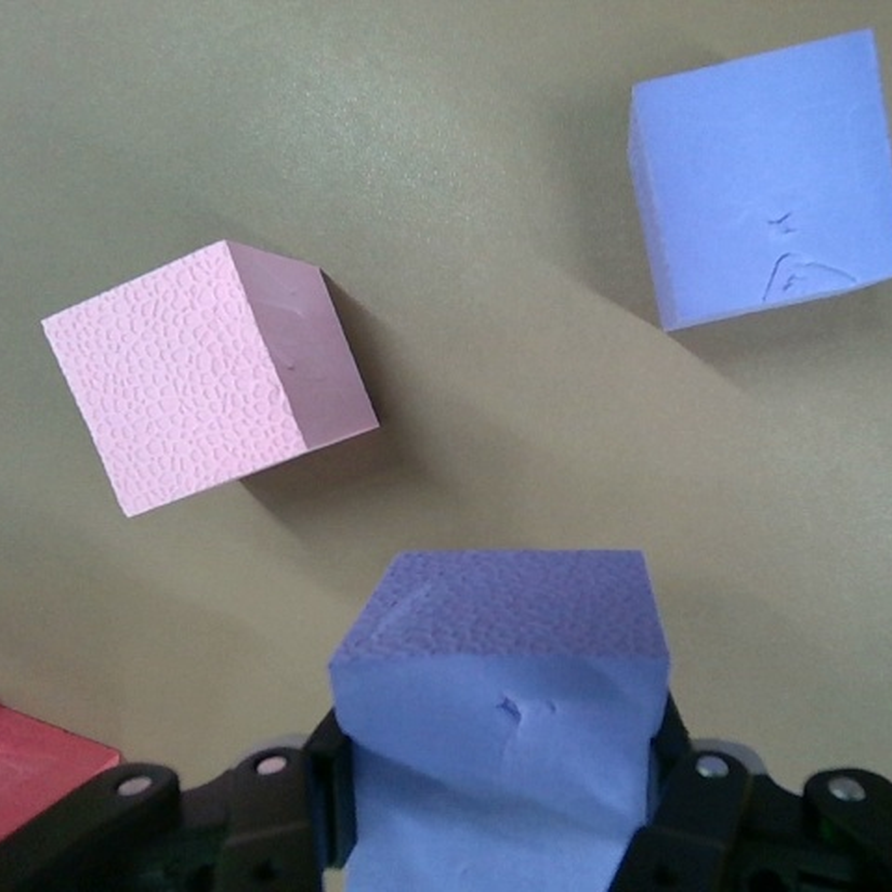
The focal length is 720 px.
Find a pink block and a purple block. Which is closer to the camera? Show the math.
Pink block: pixel (205, 372), depth ~ 19.7 cm
Purple block: pixel (497, 716), depth ~ 12.8 cm
Depths: 12.8 < 19.7
Closer: purple block
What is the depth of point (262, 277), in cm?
20.7
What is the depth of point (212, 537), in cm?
27.0
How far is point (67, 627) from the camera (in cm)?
28.0
